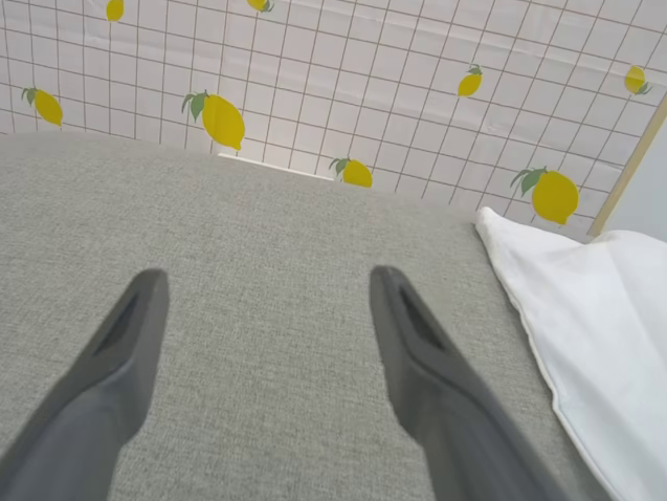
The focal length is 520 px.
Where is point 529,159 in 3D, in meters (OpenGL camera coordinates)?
(0.321, 0.152, -0.908)

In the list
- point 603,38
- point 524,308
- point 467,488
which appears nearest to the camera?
point 467,488

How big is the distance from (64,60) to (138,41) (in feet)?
0.492

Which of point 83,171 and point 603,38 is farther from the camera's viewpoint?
point 603,38

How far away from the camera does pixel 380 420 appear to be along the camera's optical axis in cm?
21.3

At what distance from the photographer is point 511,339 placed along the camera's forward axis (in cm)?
27.7

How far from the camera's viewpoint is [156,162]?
37.8 centimetres

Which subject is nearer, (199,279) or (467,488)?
(467,488)

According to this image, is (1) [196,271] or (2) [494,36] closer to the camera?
(1) [196,271]

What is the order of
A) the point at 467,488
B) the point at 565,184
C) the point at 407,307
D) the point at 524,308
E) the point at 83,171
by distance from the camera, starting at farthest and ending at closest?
the point at 565,184 > the point at 83,171 > the point at 524,308 > the point at 407,307 > the point at 467,488

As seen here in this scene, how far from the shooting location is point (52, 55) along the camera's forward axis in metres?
0.834

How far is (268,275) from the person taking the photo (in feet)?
0.900

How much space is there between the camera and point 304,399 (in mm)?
210

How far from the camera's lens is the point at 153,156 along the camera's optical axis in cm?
38.6

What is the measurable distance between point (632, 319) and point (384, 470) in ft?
0.591

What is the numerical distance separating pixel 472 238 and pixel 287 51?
0.578 metres

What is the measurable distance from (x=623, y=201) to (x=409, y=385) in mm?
1185

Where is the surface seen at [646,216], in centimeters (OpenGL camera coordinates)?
(63.2, 7.0, -114.0)

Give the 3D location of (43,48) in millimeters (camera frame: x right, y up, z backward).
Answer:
(-509, 359, -828)

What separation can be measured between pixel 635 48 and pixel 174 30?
702mm

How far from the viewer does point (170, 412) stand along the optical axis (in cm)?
19.1

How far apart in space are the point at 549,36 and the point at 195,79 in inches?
21.83

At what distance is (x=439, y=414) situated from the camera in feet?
0.254
